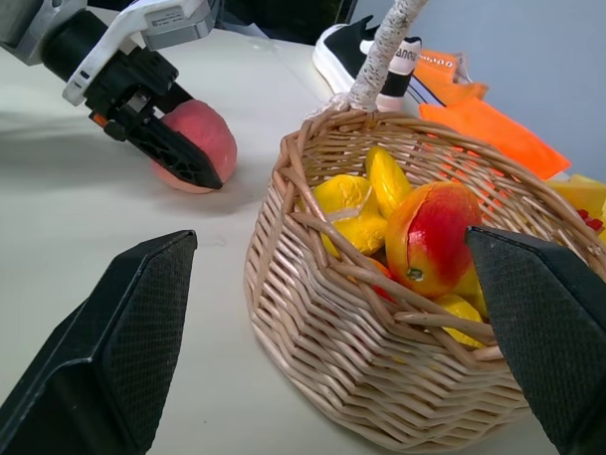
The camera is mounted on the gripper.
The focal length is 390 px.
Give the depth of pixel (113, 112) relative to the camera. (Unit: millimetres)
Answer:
259 millimetres
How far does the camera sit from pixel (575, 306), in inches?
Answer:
2.6 inches
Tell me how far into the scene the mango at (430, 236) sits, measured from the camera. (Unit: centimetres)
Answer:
21.3 centimetres
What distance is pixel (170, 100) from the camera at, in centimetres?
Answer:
28.5 centimetres
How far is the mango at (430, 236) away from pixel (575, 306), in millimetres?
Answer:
150 millimetres
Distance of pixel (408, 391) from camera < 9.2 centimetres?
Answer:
No
